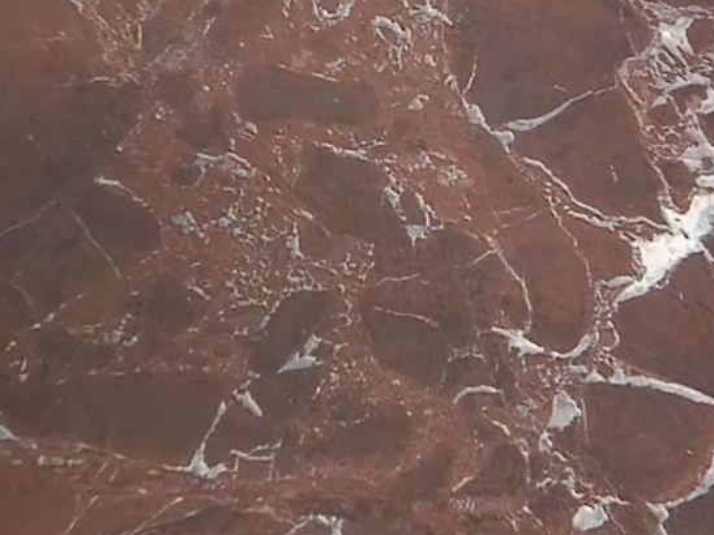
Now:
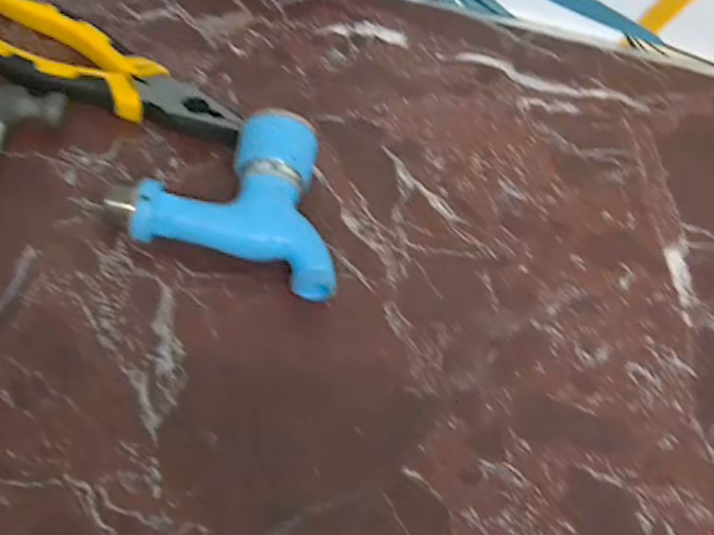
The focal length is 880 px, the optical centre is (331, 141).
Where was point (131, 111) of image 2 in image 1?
out of view
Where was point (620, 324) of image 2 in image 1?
out of view
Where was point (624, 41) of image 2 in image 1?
out of view
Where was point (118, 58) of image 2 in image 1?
out of view
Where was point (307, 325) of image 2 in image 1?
out of view
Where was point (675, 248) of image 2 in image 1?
out of view
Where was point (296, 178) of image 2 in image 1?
out of view
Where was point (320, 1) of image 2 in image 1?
out of view
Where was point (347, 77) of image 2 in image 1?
out of view
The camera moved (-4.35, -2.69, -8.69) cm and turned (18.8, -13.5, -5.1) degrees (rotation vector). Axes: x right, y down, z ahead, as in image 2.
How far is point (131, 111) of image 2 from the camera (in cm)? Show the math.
In image 1: out of view, so can't triangulate
Depth by eye ~ 44.8 cm
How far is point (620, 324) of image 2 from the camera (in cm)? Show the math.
In image 1: out of view, so can't triangulate
Depth by eye ~ 42.8 cm
